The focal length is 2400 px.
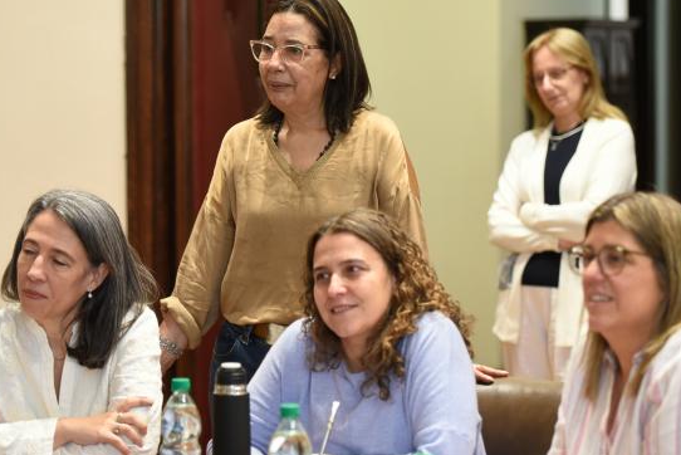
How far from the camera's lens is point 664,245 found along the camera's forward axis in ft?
12.5

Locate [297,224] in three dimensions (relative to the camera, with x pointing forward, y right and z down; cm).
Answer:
(563, -10, -1)

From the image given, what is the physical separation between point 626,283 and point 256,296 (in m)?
1.97

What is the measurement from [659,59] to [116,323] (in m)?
9.13

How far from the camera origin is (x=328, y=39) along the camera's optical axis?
5638 millimetres

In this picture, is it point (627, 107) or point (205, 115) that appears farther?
point (627, 107)

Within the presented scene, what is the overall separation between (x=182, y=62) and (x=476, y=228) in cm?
320

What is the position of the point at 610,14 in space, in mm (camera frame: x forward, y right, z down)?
(13257, 1492, -1179)

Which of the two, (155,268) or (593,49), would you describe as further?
(593,49)

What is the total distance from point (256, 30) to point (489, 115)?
264cm

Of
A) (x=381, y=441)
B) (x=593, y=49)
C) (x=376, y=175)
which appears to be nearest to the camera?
(x=381, y=441)

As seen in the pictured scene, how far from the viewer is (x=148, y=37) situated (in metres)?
7.89

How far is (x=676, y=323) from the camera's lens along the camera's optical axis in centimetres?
382

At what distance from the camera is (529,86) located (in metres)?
8.41

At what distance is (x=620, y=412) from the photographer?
3.88 meters

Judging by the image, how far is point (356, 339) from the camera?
4.64 m

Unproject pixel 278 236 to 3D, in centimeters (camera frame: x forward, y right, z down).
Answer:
(566, -15, 2)

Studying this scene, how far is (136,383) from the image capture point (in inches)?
195

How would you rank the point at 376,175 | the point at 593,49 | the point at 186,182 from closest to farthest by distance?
the point at 376,175 < the point at 186,182 < the point at 593,49

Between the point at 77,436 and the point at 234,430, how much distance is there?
603 millimetres

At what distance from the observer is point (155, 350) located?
508 cm

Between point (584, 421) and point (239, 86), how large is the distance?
14.1 feet

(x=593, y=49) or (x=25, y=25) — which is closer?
(x=25, y=25)
